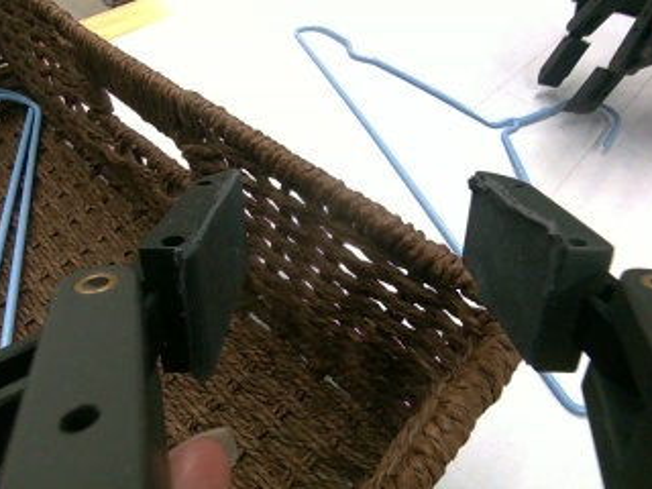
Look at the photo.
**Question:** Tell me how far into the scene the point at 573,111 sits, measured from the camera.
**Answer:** 34.7 cm

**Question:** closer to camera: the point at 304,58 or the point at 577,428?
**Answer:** The point at 577,428

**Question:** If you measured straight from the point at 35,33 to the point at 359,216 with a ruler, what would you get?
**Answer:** 23.2 cm

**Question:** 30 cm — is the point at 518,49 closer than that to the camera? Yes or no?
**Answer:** No

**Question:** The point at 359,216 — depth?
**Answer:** 13.5 cm

